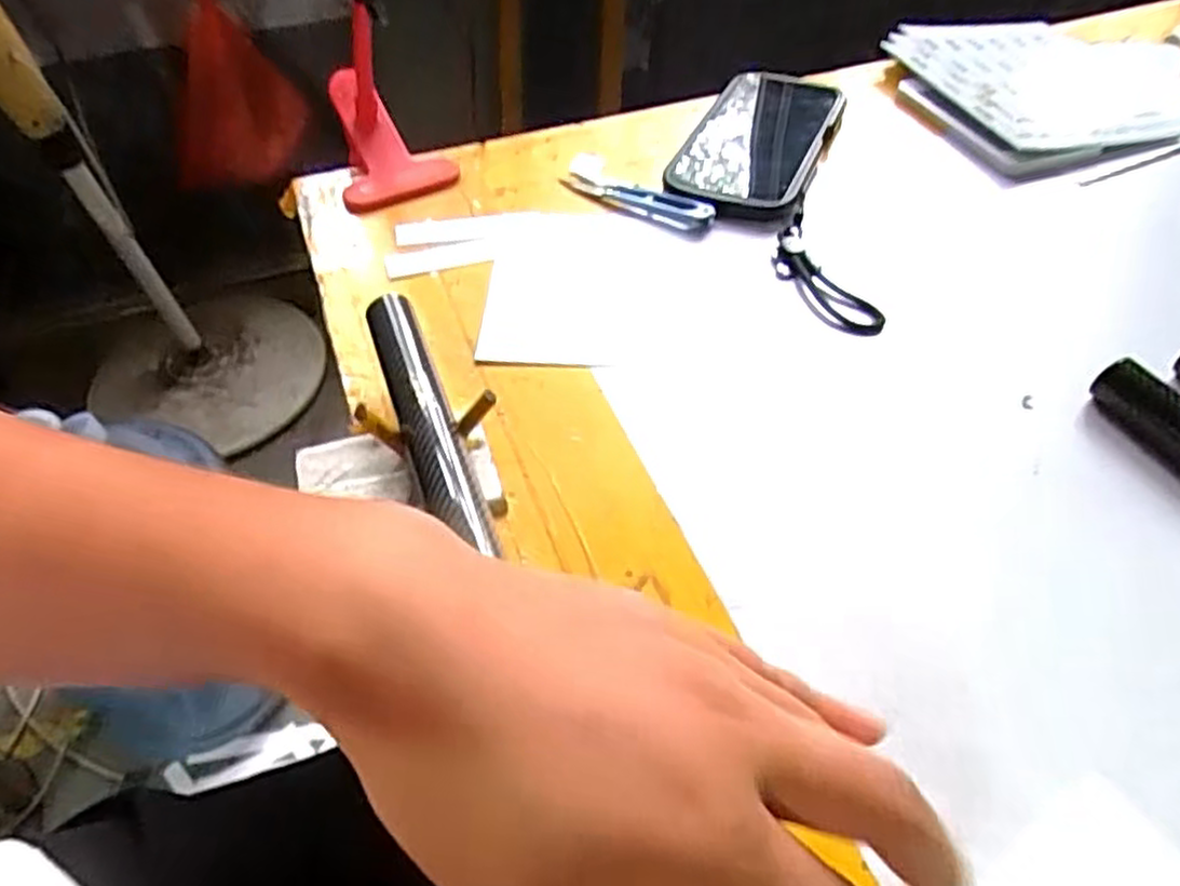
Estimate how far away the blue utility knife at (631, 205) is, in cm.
47.9
